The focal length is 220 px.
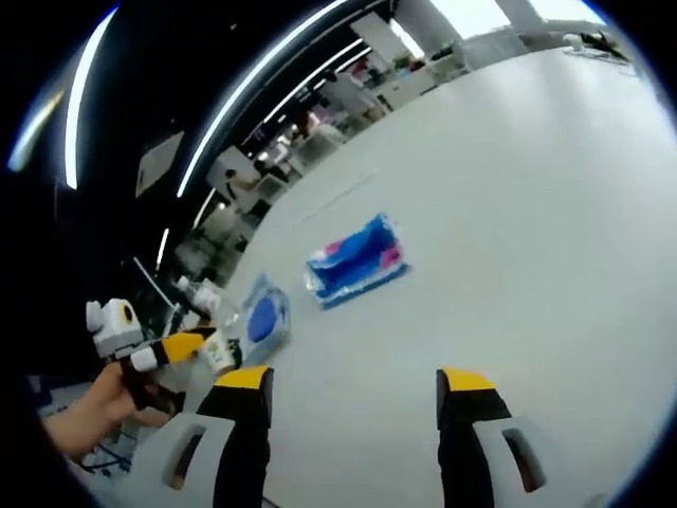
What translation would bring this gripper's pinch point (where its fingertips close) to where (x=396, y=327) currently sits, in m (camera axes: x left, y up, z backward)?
(-0.030, -0.001, -0.066)

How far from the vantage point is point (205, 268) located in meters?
4.252

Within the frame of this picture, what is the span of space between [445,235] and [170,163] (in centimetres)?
397.1

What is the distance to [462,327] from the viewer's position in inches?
5.89

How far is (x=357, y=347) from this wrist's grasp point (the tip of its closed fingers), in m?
0.085

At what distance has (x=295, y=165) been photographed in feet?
11.367

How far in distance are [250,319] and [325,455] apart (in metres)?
0.322

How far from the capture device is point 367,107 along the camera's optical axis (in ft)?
7.098

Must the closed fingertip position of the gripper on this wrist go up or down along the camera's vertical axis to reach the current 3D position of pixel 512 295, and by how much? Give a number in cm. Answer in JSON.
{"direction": "up", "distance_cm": 3.2}

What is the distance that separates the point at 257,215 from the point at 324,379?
3.458 meters

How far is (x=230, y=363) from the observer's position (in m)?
0.326

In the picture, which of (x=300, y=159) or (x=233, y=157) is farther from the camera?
(x=233, y=157)

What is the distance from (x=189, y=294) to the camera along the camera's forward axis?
43.7 cm

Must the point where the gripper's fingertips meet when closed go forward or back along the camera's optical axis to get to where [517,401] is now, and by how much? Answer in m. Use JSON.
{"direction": "back", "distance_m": 0.039}

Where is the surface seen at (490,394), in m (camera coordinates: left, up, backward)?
(-0.060, -0.055, -0.070)

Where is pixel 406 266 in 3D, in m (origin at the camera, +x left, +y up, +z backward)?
(-0.059, -0.001, -0.228)

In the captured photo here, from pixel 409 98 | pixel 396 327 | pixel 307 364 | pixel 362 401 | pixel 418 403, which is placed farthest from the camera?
pixel 409 98

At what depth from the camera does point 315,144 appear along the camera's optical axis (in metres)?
2.235

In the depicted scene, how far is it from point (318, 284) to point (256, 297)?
220 millimetres

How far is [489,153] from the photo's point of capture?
0.788ft

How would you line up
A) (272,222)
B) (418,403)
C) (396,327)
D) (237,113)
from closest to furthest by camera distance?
(418,403)
(396,327)
(272,222)
(237,113)

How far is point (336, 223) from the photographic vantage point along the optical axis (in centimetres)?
41.8

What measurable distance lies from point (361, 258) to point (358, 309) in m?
0.063

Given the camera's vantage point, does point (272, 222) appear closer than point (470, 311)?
No

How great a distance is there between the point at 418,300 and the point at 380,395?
91 mm

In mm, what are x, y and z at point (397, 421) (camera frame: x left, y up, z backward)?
(-35, -117, -134)

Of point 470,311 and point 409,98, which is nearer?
point 470,311
